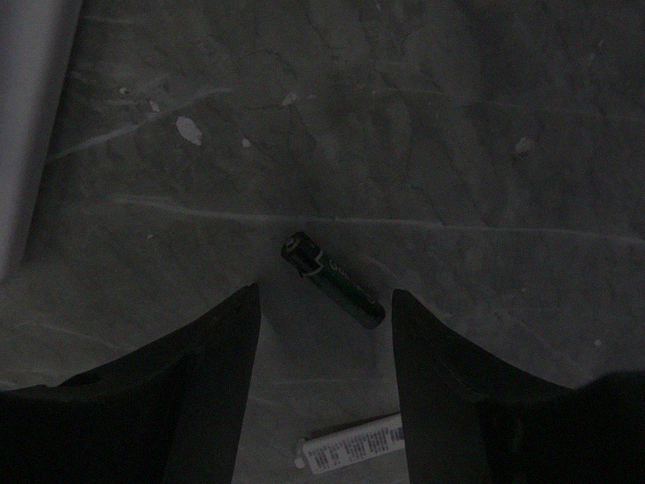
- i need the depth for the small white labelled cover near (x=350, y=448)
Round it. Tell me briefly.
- 20 cm, roughly.
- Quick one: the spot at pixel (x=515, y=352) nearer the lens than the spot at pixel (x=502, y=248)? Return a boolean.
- false
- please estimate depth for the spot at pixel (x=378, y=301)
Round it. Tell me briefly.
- Looks like 16 cm.
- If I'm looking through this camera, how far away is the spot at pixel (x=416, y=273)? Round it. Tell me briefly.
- Depth: 15 cm.
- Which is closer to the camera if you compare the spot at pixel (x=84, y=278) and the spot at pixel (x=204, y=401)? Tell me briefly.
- Closer: the spot at pixel (x=204, y=401)
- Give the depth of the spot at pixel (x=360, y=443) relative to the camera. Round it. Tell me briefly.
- 20 cm from the camera.
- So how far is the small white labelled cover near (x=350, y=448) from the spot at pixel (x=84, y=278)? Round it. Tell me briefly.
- 13 cm or so.
